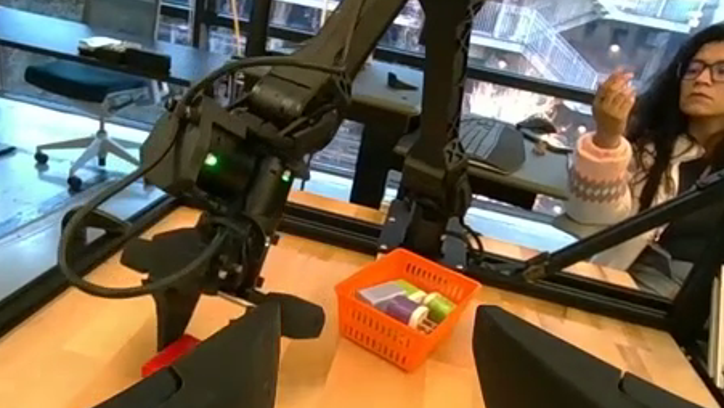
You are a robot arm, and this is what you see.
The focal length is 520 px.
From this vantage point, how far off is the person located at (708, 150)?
Roughly 1.23 metres from the viewpoint.
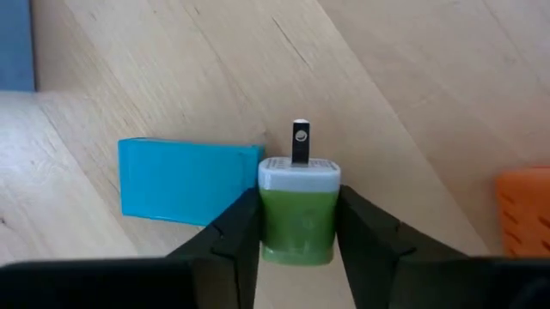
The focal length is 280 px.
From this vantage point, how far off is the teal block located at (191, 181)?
Roughly 0.12 metres from the viewpoint.
